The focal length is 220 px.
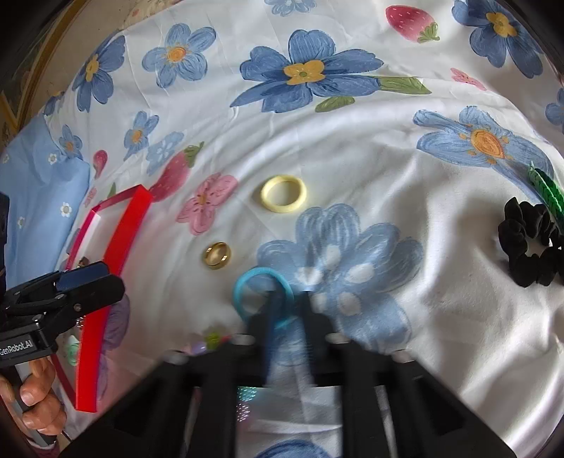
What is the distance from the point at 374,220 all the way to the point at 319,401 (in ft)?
0.370

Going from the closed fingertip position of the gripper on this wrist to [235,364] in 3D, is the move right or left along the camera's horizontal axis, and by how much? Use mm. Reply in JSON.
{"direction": "left", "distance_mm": 19}

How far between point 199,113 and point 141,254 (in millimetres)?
329

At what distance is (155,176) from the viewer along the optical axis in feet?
1.098

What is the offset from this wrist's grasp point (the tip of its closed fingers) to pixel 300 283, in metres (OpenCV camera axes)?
(0.008, -0.011, 0.001)

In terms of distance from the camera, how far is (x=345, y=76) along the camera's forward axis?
0.892ft

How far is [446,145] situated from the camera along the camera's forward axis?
141mm

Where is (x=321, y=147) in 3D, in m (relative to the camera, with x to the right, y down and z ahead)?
(0.033, -0.088, 0.186)

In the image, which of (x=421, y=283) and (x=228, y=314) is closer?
(x=421, y=283)

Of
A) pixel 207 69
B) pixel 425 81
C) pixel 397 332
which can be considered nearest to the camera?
pixel 397 332

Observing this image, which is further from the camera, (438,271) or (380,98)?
(380,98)

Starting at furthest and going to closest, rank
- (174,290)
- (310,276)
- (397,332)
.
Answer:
(174,290), (310,276), (397,332)

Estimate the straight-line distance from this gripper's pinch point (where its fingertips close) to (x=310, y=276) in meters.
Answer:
0.020

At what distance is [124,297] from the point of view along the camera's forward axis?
0.172 meters

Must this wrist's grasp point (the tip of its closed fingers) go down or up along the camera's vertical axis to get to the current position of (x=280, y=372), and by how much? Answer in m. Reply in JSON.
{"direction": "down", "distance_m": 0.035}

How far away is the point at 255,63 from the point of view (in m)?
0.329

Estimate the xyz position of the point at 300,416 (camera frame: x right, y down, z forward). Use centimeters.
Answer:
(0.8, 8.8, 8.3)

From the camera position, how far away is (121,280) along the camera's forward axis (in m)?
0.114

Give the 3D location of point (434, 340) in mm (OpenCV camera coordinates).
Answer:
(75, 50, 82)

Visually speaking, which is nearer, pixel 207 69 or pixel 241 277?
pixel 241 277

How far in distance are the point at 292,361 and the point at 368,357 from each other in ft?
0.172

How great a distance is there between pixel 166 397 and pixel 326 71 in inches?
17.41

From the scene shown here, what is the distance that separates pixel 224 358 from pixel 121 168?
1.910ft

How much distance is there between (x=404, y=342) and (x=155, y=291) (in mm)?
193

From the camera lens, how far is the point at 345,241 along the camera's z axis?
0.135m

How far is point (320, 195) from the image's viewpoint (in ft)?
0.524

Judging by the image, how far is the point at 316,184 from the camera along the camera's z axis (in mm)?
165
